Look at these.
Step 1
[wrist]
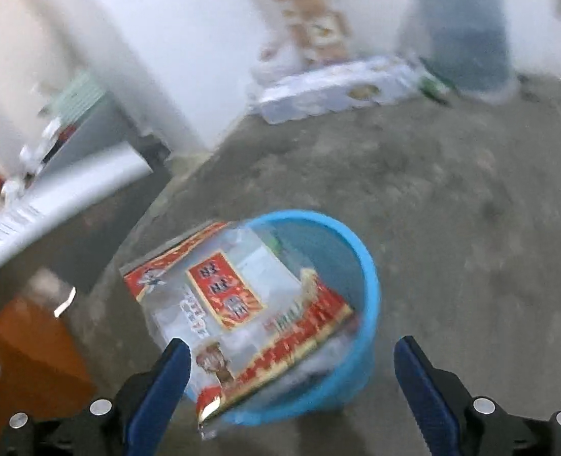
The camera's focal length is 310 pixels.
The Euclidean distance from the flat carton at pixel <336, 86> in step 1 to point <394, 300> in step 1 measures 0.710 meters.
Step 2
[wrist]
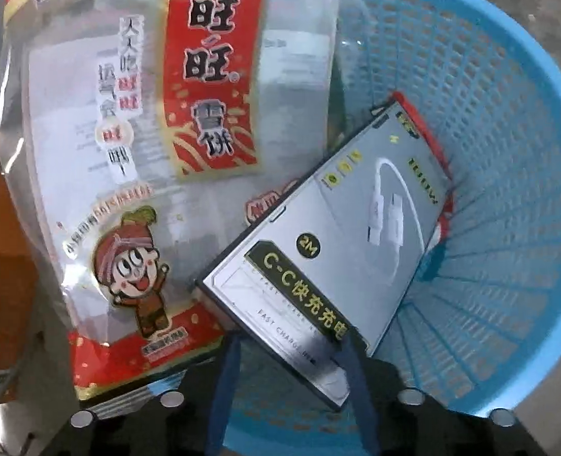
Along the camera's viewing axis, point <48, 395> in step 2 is 0.439 meters out.
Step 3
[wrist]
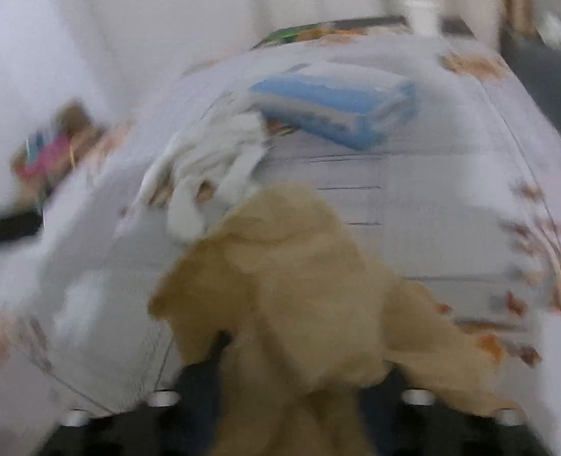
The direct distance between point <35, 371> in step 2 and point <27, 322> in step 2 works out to 0.107 meters.
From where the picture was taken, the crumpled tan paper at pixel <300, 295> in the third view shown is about 0.094 meters away.
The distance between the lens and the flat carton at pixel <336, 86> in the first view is 0.920 meters.
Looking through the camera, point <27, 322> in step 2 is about 0.478 meters away.
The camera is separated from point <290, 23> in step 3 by 0.807 meters.
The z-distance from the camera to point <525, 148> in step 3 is 0.153 meters.
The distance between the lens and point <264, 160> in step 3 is 0.219 meters.
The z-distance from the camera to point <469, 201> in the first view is 0.555 meters.
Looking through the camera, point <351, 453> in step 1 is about 0.366 meters away.
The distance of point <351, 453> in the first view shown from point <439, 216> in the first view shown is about 0.459 meters.
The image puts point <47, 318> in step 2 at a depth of 0.469 meters.
